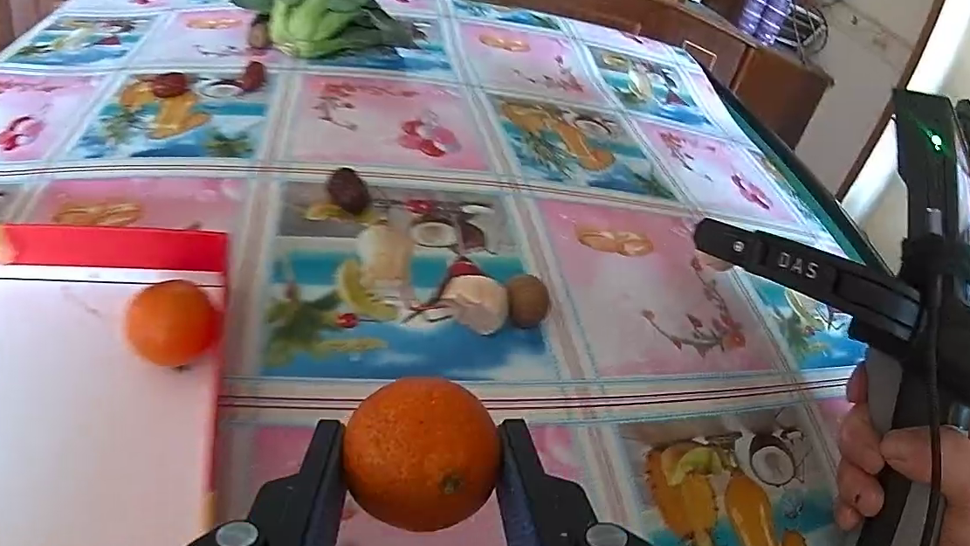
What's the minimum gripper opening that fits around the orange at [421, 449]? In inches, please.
I'd put it at 1.3 inches.
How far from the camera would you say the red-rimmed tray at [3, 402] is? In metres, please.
It's about 0.160 metres away.
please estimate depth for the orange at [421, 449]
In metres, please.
That's 0.100 metres.
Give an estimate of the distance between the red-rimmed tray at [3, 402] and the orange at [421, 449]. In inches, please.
That's roughly 6.8 inches.
